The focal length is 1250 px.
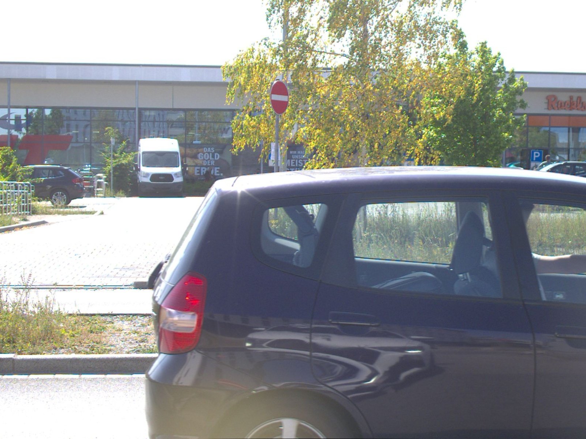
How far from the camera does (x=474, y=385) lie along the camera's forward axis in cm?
502

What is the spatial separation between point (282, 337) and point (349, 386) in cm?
33

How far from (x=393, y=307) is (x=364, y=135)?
1743cm

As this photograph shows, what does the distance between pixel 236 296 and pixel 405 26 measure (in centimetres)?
1701

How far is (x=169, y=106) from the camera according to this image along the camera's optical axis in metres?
68.3

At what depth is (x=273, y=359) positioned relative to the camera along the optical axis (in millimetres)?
5055

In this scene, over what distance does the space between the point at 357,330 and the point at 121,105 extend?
64.1 meters

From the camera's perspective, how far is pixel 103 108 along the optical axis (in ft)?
223

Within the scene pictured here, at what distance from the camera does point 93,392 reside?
5087mm

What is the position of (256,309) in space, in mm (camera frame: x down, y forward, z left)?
(363, 5095, 147)

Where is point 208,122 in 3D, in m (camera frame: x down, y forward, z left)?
(-5.26, 68.61, 4.62)

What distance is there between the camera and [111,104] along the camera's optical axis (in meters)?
68.0

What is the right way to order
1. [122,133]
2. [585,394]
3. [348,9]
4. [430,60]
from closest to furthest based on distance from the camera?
[585,394] → [348,9] → [430,60] → [122,133]

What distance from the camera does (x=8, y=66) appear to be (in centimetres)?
6299

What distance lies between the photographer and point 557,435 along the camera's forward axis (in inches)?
198

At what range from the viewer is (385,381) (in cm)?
505

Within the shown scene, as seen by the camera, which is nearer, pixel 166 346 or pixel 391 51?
pixel 166 346

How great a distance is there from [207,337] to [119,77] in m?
59.5

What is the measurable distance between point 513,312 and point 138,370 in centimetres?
159

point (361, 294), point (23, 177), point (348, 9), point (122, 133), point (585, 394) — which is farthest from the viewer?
point (122, 133)

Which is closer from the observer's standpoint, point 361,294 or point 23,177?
point 361,294

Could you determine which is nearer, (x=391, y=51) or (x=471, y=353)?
(x=471, y=353)

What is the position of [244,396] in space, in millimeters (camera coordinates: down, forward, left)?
(713, 5077, 196)
